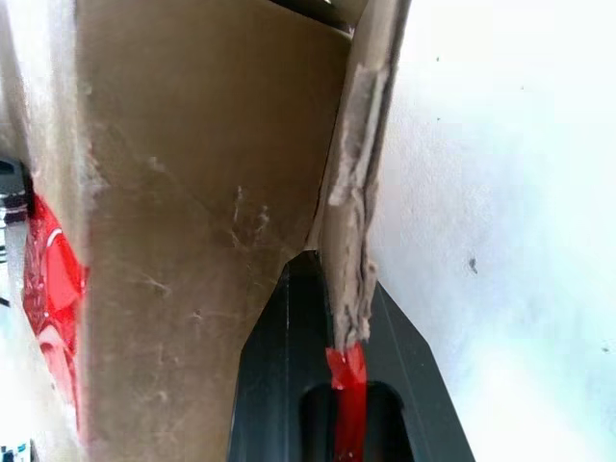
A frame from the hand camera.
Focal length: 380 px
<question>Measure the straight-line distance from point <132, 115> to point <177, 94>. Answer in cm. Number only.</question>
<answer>0.9</answer>
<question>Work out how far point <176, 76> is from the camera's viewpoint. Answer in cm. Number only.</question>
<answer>6.8</answer>
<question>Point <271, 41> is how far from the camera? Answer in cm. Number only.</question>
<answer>7.5</answer>
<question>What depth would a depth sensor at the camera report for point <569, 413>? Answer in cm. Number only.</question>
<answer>10.7</answer>
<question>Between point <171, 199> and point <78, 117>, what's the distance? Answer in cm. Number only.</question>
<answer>2.2</answer>
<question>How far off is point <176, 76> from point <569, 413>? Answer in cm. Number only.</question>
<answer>13.4</answer>
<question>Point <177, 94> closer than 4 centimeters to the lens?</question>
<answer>No.</answer>
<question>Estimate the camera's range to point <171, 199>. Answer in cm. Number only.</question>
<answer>7.7</answer>
